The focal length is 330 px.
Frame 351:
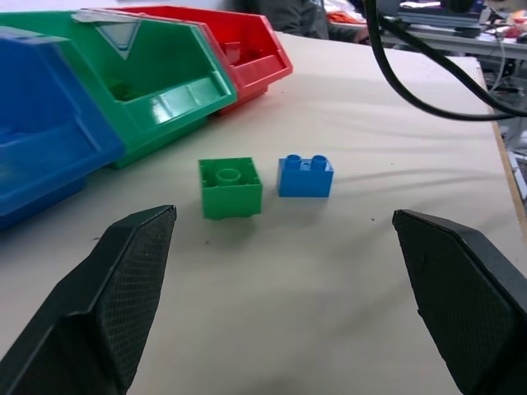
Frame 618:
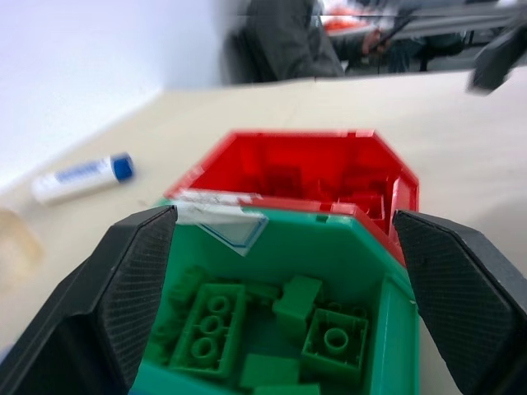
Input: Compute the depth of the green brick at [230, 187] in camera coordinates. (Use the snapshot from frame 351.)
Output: Somewhere near 6.5 inches.
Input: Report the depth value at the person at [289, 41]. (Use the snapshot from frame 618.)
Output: Estimated at 36.4 inches.
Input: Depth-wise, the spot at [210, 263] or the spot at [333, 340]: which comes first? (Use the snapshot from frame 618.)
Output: The spot at [333, 340] is nearer.
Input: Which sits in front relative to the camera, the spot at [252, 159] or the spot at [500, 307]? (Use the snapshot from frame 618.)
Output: That's the spot at [500, 307].
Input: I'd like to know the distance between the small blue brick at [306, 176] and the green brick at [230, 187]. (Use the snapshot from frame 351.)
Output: My estimate is 2.1 inches.
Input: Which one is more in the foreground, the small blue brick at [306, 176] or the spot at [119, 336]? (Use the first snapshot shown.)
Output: The spot at [119, 336] sits closer.
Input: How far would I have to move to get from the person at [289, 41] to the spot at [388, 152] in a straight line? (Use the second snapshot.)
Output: The distance is about 30.7 inches.
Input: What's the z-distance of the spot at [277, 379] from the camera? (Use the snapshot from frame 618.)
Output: It's roughly 6.8 inches from the lens.
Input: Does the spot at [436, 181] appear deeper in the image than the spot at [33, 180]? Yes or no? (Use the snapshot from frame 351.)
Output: Yes.
